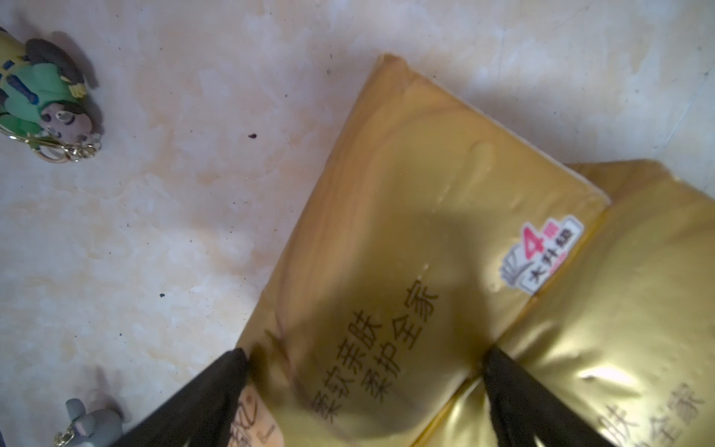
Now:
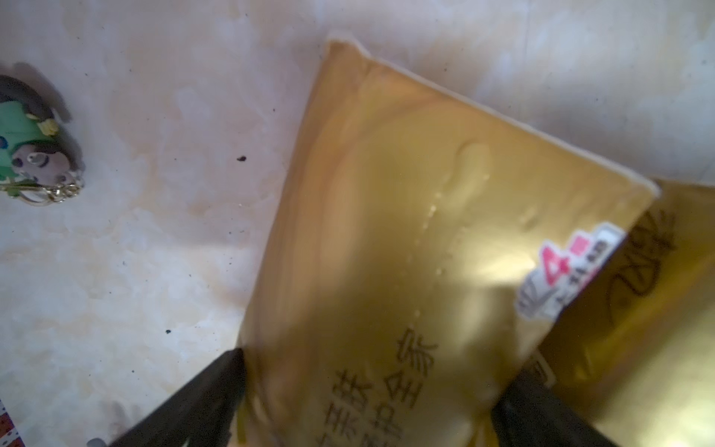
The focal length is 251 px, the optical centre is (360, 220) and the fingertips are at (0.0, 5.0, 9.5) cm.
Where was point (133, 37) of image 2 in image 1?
[167, 21]
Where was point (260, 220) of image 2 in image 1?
[263, 193]
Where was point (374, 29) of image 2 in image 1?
[378, 37]
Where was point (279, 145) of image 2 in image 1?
[287, 127]
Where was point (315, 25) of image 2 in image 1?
[328, 28]
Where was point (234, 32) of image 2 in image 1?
[258, 26]
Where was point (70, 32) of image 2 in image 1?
[110, 11]
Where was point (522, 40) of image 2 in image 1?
[497, 59]
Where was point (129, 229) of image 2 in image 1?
[137, 192]
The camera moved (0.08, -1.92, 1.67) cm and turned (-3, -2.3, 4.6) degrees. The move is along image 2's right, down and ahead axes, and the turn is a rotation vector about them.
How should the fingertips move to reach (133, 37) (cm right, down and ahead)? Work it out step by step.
Same point in image 1: (167, 21)
Lens distortion: small, but non-square pixels can throw off triangulation
Depth by eye ≈ 12.4 cm
Right of the camera ≈ -11.3 cm
Down from the camera ≈ -8.5 cm
Offset = (right, down, depth) − fingertips = (-11.3, -8.5, 12.4) − (0.0, 5.0, 9.5) = (-11.3, -13.5, 2.9) cm
Is that point where the fingertips would close? no
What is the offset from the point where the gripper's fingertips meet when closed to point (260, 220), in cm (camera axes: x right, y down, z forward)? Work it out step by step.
Same point in image 1: (263, 193)
Lens distortion: small
With the camera's turn undone = (263, 193) rotated by (3, 2.3, -4.6) degrees = (271, 188)
Disparity in y = 188 − 220 = -32 px
Pixels from centre = 188 − 220 = -32 px
Depth = (focal length × move down − pixels from centre × move ahead) ÷ disparity = (251 × (-1.92) − (-32) × 1.67) ÷ (-32) = (-481.92 − (-53.44)) ÷ (-32) = -428.48 ÷ (-32) = 13.4 cm
Right of the camera = (x − centre x) × depth ÷ focal length = (260 − 360) × 13.4 ÷ 251 = -5.3 cm
Down from the camera = (y − centre y) × depth ÷ focal length = (220 − 220) × 13.4 ÷ 251 = 0.0 cm
Offset = (right, down, depth) − fingertips = (-5.3, 0.0, 13.4) − (0.0, 5.0, 9.5) = (-5.3, -5.0, 3.9) cm
Is that point where the fingertips would close? no
